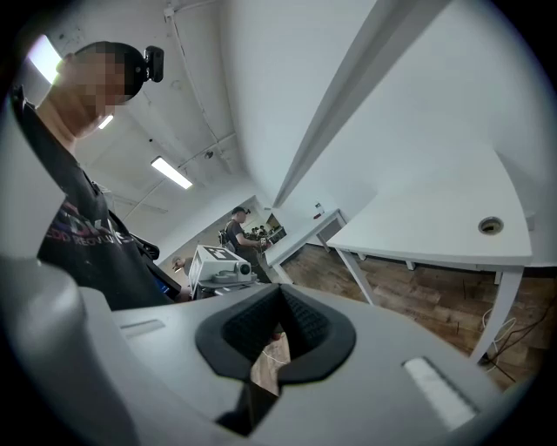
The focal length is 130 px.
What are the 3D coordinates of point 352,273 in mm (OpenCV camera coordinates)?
(443, 337, 722)

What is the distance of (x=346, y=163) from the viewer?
96.4 cm

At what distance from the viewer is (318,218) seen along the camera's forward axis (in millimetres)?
1692

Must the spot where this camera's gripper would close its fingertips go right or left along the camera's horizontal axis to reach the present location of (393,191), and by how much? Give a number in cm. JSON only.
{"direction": "right", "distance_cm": 74.8}

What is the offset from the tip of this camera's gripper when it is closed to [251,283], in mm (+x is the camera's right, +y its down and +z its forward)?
(-41, 50, 91)

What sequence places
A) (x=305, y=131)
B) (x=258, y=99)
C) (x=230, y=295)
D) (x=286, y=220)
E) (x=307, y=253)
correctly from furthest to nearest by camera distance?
(x=286, y=220), (x=307, y=253), (x=258, y=99), (x=305, y=131), (x=230, y=295)

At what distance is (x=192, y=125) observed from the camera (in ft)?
5.38

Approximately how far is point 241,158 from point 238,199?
1.20 m

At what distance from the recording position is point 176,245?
10.832 feet

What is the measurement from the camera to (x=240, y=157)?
3288 millimetres

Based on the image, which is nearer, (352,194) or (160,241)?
(352,194)

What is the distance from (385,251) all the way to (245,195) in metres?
3.82

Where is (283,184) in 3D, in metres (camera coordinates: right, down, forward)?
(0.029, -0.573, 2.072)

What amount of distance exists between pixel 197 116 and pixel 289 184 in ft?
6.22

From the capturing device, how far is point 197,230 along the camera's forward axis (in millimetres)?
3479

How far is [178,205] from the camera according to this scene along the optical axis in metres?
3.40

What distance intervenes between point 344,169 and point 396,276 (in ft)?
3.51

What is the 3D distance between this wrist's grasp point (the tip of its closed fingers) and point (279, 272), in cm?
125.2

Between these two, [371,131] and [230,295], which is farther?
[371,131]

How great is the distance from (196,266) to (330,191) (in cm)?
143.6

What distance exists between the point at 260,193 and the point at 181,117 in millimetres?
2745

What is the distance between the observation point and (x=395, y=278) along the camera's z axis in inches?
35.07

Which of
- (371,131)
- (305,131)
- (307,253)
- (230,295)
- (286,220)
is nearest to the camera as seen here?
(230,295)

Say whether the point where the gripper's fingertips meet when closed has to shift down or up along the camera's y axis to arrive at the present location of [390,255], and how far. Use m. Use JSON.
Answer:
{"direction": "down", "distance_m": 0.064}

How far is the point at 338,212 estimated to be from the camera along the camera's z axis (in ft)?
4.72

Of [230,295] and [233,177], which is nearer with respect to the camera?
[230,295]

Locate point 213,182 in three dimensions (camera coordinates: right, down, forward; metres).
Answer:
(-2.072, -1.138, 3.669)
